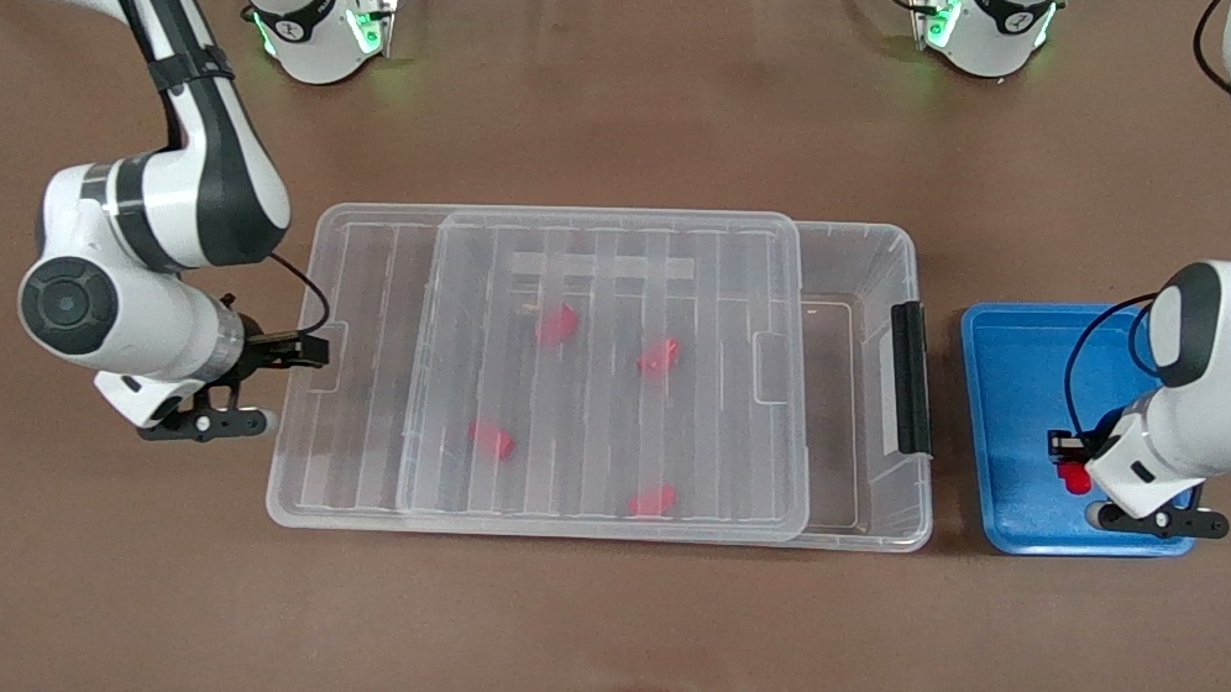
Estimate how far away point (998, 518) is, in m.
1.041
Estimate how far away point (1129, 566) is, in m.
1.016
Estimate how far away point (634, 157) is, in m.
1.247
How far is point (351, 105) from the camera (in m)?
1.293
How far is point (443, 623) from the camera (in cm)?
101.3
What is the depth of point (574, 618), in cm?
101.3
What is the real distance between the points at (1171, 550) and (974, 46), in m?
0.760
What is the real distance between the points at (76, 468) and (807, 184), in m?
1.092
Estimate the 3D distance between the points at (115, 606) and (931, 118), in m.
1.320
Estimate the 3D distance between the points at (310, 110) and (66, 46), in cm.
43.8
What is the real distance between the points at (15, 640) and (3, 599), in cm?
5.6
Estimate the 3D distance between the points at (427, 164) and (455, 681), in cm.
73.8
